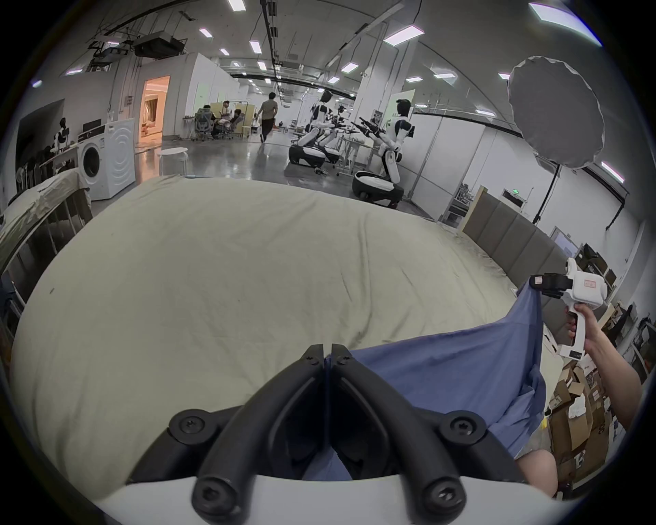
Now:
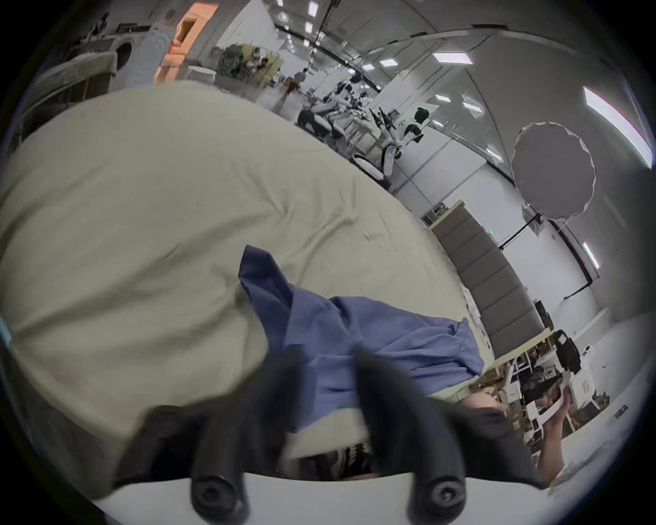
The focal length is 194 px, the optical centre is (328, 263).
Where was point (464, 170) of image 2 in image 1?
[467, 145]
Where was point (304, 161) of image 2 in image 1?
[287, 248]
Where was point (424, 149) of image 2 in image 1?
[421, 139]
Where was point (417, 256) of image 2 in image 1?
[459, 302]
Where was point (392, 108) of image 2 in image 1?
[373, 110]
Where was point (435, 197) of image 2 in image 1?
[452, 184]
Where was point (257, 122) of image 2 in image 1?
[224, 213]
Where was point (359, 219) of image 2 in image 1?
[373, 311]
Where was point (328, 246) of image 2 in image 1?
hidden
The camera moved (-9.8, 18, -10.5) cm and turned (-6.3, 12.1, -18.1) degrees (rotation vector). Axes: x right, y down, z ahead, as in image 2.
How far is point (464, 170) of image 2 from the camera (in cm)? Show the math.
Match in image 1: (467, 145)
Lens distortion: too large to triangulate
Estimated depth: about 238.8 cm
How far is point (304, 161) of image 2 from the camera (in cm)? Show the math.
Match in image 1: (287, 248)
Lens distortion: too large to triangulate
Estimated depth: about 53.0 cm
